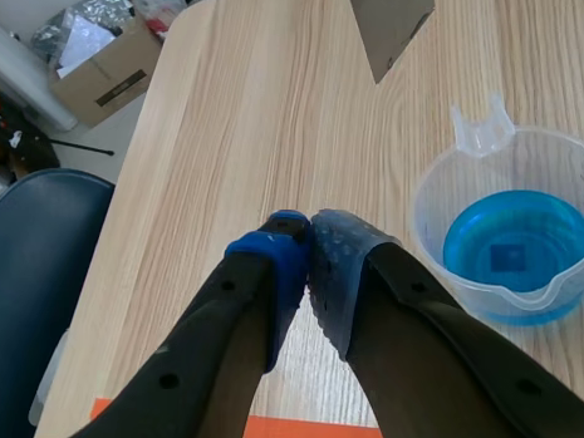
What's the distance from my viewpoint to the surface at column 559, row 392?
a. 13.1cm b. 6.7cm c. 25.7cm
b
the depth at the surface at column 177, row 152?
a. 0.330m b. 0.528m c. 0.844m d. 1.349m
b
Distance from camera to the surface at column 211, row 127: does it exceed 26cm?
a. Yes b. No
a
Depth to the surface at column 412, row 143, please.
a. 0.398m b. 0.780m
a
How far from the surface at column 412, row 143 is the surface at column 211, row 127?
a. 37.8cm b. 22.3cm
b
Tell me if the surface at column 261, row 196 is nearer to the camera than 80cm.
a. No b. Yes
b
